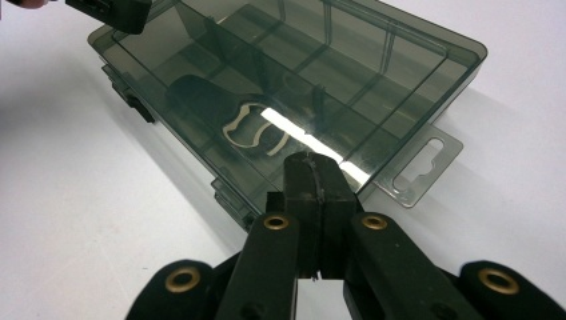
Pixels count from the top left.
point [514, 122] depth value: 16.6 cm
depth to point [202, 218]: 16.5 cm
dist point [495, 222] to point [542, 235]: 1.9 cm
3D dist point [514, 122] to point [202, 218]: 18.8 cm
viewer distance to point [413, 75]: 17.9 cm
